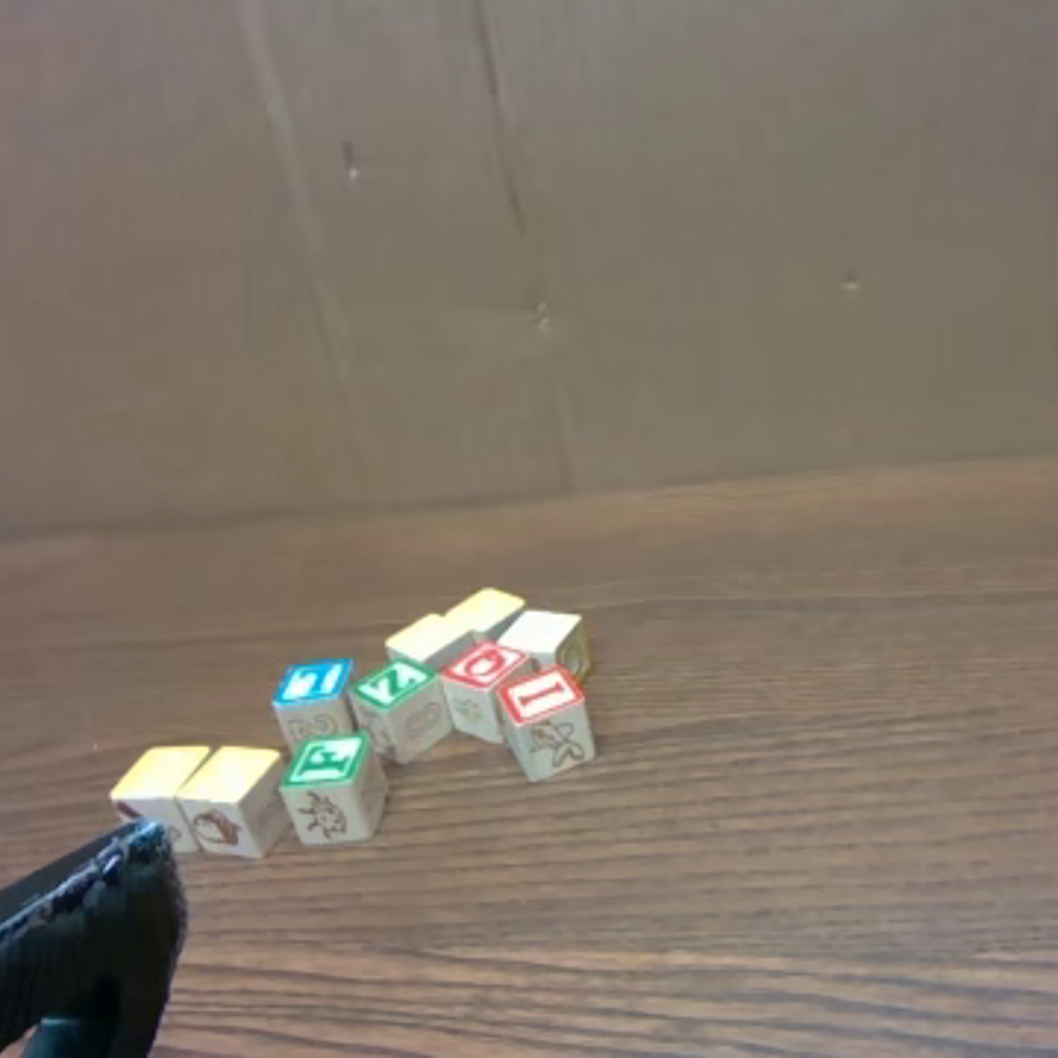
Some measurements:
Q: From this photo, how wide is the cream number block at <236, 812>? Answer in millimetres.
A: ~37 millimetres.
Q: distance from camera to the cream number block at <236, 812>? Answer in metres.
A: ~0.364 metres.
